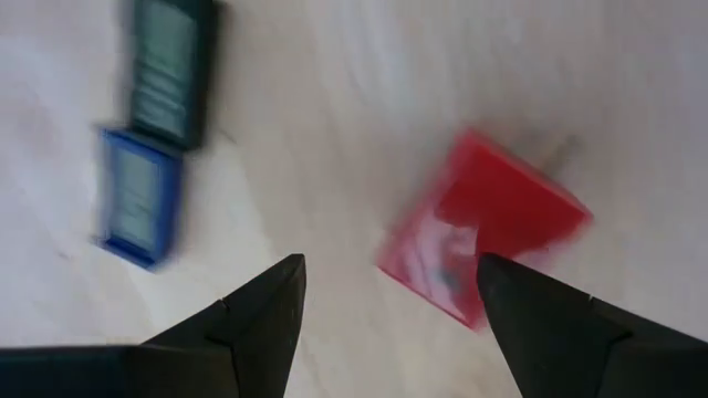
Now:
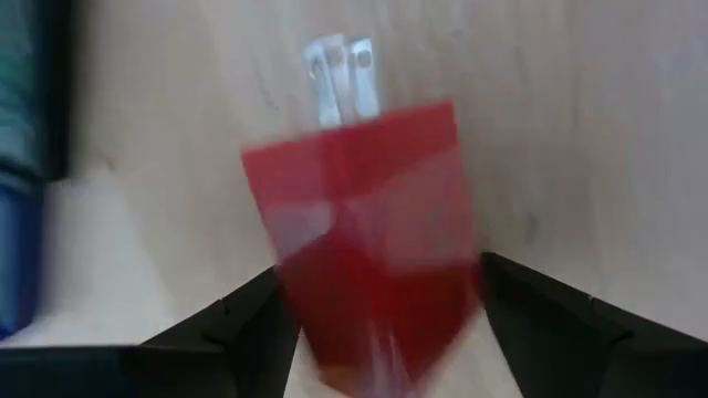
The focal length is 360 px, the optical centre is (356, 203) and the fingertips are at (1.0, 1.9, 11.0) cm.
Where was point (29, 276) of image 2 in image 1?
[170, 220]
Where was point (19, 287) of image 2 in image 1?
[164, 227]
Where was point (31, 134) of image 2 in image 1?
[184, 113]
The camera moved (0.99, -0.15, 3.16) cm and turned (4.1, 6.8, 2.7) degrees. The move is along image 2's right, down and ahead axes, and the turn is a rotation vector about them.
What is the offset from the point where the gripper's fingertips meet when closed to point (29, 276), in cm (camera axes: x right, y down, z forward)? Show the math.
In image 1: (170, 220)
Lens distortion: small
Without the rotation = (170, 220) rotated by (-4.1, -6.8, -2.7) degrees = (112, 259)
Parallax in x = 112 - 29 = 83 px
Pixels from centre = 112 - 356 = -244 px
Depth = (focal length * move right - pixels from centre * move ahead) / parallax = (360 * 0.99 - (-244) * 3.16) / 83 = (356.4 - (-771.04)) / 83 = 1127.44 / 83 = 13.6 cm
Right of the camera ~ -12.6 cm
Down from the camera ~ 2.8 cm
From the fingertips = (right, down, depth) - fingertips = (-12.6, 2.8, 13.6) - (1.0, 1.9, 11.0) = (-13.6, 0.9, 2.6) cm
Is that point where the fingertips would close? no
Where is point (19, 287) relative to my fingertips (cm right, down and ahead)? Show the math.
In image 1: (164, 227)
Lens distortion: small
Without the rotation = (164, 227) rotated by (-4.1, -6.8, -2.7) degrees = (105, 267)
Parallax in x = 105 - 19 = 86 px
Pixels from centre = 105 - 356 = -251 px
Depth = (focal length * move right - pixels from centre * move ahead) / parallax = (360 * 0.99 - (-251) * 3.16) / 86 = (356.4 - (-793.16)) / 86 = 1149.56 / 86 = 13.4 cm
Right of the camera ~ -12.7 cm
Down from the camera ~ 3.2 cm
From the fingertips = (right, down, depth) - fingertips = (-12.7, 3.2, 13.4) - (1.0, 1.9, 11.0) = (-13.7, 1.3, 2.4) cm
Is that point where the fingertips would close? no
